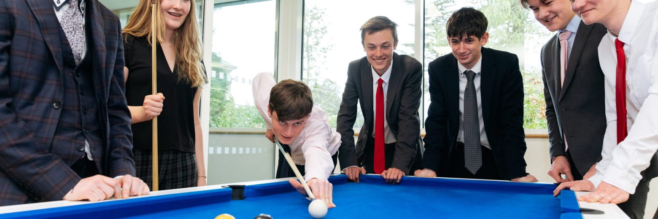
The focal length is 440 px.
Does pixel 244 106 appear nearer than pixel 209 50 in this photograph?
No

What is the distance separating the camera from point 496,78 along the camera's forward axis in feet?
8.54

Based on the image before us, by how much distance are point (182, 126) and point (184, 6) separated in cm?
60

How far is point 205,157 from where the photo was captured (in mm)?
4020

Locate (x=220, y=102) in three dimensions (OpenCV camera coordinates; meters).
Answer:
(-1.07, -0.06, 4.34)

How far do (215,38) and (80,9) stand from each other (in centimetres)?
279

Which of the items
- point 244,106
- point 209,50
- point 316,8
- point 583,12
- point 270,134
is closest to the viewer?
point 583,12

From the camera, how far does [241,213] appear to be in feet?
4.49

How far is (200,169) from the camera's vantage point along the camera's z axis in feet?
7.73

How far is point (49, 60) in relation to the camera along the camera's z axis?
1.32 metres

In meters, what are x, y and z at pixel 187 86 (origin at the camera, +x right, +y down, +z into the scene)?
(-0.72, -0.12, 2.22)

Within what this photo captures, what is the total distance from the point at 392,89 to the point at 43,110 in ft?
6.73

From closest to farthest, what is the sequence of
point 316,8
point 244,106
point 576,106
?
point 576,106 < point 244,106 < point 316,8

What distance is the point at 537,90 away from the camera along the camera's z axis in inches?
174

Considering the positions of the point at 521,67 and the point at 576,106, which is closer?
the point at 576,106

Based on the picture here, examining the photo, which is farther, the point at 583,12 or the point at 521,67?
the point at 521,67

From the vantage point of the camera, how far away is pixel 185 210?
139 centimetres

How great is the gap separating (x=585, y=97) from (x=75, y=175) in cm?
213

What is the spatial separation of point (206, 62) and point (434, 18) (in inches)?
101

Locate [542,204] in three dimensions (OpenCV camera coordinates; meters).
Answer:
(0.80, 0.35, 1.64)

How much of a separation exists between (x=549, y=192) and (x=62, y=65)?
6.41ft

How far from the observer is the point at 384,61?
114 inches

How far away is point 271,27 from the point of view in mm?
5465
